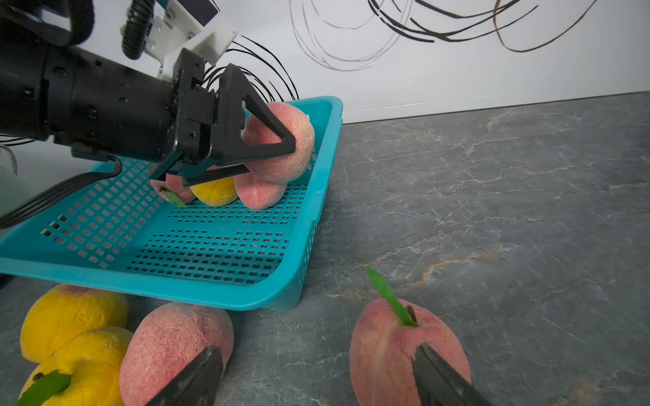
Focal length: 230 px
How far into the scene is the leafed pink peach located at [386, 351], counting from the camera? ~13.4 cm
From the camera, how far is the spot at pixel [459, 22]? ~35.8 cm
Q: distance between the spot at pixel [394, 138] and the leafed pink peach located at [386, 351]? ~32.4 cm
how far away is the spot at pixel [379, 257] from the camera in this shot ~24.8 cm
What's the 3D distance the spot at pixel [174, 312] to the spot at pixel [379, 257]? ~19.4 cm
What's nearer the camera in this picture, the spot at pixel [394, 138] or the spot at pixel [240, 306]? the spot at pixel [240, 306]
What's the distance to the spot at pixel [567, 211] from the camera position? ~23.4 cm
